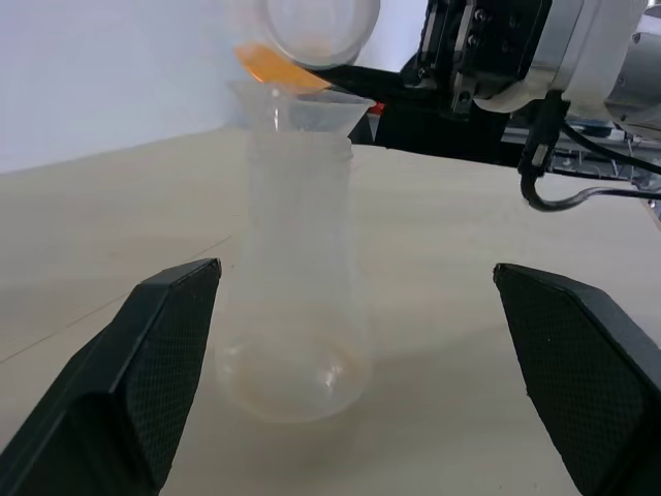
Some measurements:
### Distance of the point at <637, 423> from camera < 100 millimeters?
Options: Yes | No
Yes

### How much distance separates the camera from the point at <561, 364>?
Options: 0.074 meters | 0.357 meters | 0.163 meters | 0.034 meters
0.074 meters

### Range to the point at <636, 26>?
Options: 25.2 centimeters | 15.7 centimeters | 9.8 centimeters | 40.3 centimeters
15.7 centimeters

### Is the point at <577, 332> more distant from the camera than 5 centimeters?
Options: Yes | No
Yes

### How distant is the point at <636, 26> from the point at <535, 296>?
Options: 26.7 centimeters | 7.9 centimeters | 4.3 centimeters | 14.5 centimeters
14.5 centimeters

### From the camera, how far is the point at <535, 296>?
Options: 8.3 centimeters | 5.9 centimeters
8.3 centimeters

